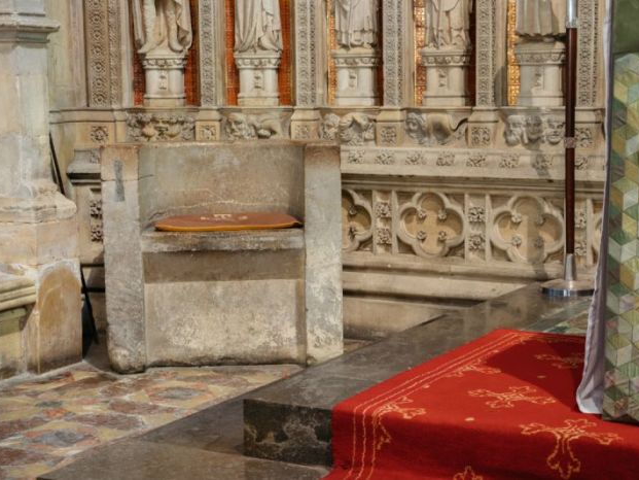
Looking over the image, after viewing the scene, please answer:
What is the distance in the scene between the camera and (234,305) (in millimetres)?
7290

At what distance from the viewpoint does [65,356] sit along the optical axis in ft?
24.6

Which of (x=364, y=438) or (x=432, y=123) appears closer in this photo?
(x=364, y=438)

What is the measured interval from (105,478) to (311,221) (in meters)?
2.94

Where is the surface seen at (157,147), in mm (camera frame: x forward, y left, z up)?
(7466, 870, 496)

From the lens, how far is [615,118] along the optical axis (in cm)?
386

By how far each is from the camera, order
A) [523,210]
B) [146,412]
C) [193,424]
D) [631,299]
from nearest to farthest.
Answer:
1. [631,299]
2. [193,424]
3. [146,412]
4. [523,210]

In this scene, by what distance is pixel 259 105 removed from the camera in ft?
27.7

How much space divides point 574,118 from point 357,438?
317 centimetres

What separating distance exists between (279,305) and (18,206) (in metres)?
1.47

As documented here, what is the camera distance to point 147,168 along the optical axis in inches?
291

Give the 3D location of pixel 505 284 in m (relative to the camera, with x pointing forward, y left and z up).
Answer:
(7.64, -1.03, -0.25)

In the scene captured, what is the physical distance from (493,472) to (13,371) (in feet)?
12.7

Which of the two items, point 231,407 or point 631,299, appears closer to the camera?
point 631,299

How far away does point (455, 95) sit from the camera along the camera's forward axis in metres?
7.87

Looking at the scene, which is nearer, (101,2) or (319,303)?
(319,303)

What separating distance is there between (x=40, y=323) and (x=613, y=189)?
4162mm

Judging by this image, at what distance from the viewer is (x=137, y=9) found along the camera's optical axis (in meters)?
8.56

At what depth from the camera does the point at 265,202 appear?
7.64 m

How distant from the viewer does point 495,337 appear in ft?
17.6

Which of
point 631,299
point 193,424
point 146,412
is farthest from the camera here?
point 146,412

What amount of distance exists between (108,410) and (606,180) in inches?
130

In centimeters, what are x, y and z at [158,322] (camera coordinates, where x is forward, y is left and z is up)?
(727, 84, -43)
